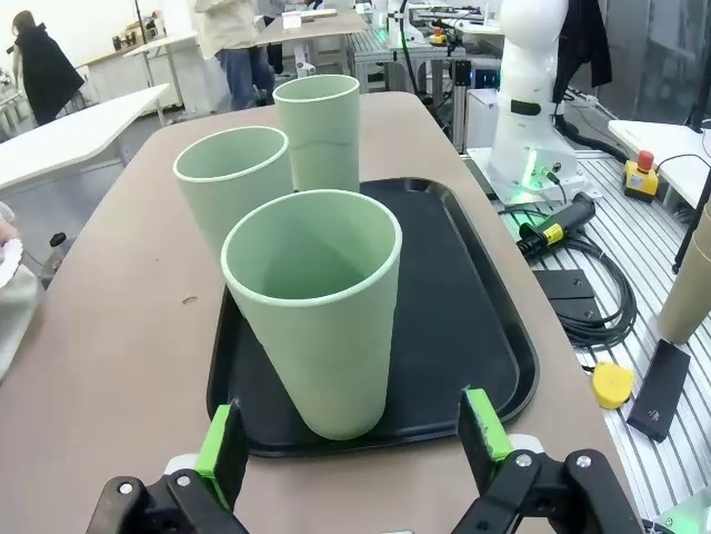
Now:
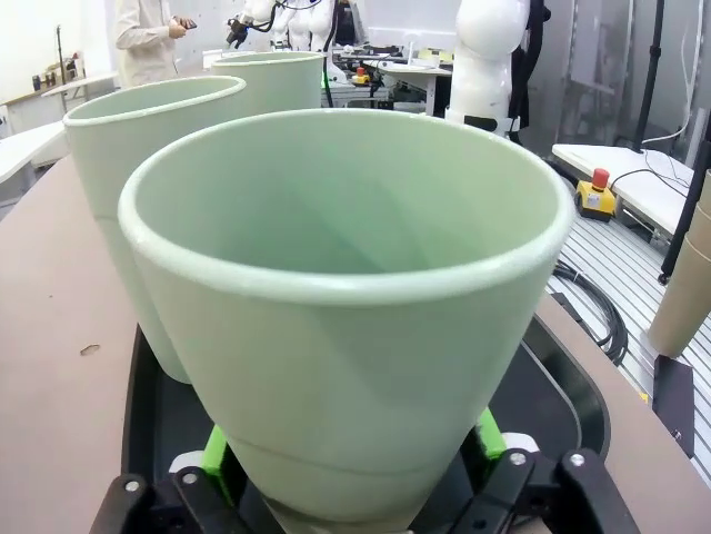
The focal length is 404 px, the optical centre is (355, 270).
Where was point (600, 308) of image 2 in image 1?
[617, 287]
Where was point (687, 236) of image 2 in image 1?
[694, 235]
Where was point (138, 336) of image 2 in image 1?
[225, 293]
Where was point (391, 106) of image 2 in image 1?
[469, 64]
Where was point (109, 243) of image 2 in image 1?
[207, 243]
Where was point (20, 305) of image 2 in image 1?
[133, 268]
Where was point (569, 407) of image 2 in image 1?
[513, 368]
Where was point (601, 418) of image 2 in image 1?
[531, 381]
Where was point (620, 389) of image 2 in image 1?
[565, 363]
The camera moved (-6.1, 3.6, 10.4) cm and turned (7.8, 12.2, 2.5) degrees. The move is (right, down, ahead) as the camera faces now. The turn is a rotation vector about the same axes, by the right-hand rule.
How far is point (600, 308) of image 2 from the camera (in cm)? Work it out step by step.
Match in image 1: (617, 287)
Lens distortion: too large to triangulate
Depth ≈ 50.9 cm
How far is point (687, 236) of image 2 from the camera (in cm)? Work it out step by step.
Match in image 1: (694, 235)
Lens distortion: too large to triangulate
Depth ≈ 37.9 cm
